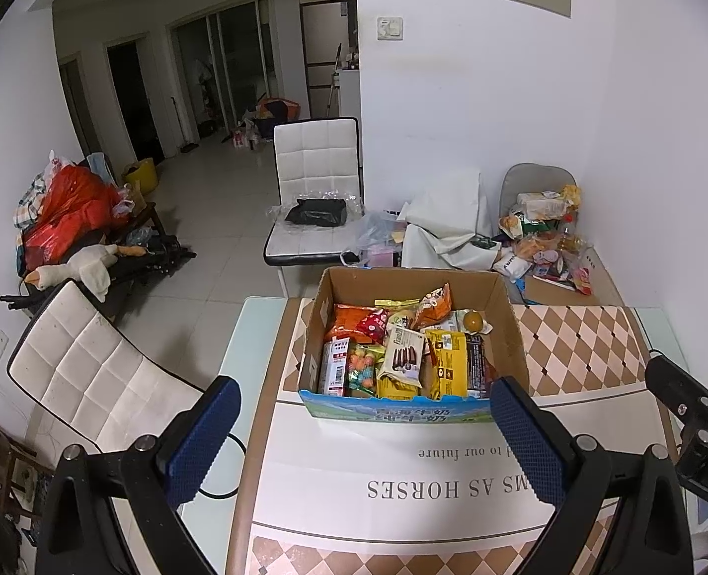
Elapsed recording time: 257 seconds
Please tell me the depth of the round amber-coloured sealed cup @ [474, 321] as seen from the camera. ~54.2 cm
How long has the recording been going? The recording has been going for 257 seconds.
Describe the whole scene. An open cardboard box full of colourful snack packets sits on a table with a patterned cover, with black gripper parts in the foreground. White padded chairs stand around the table, and bags and other items are piled up nearby. Behind them, a tiled floor leads to doorways and a sliding glass door.
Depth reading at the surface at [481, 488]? ~36.2 cm
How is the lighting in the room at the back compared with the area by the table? Dimmer at the back
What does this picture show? It shows a box of packaged snacks on a table in a cluttered room, seen from behind a pair of black gripper parts.
